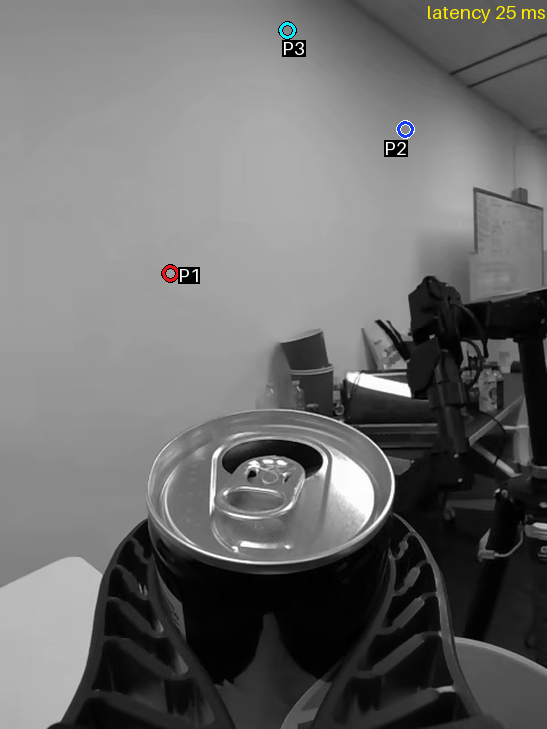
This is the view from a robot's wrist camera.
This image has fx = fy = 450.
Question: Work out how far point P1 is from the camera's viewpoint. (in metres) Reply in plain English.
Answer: Roughly 1.58 m from the viewpoint.

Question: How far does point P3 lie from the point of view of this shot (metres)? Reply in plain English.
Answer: Somewhere near 2.01 m.

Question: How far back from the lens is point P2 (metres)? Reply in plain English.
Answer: Close to 2.79 m.

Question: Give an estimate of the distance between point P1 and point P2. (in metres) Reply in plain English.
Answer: Around 2.07 m.

